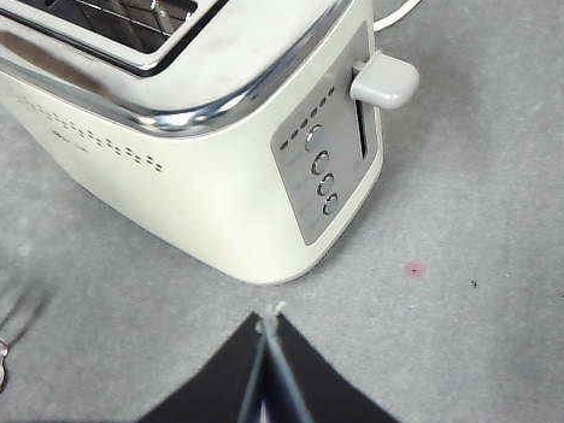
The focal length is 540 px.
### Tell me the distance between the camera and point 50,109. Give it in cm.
Estimated at 27.9 cm.

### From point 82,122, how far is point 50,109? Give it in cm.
Approximately 2.8 cm.

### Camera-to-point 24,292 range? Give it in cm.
Roughly 41.9 cm from the viewpoint.

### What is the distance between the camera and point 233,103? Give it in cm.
About 22.4 cm.

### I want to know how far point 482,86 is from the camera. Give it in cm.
The depth is 43.2 cm.

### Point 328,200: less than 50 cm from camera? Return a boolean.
True

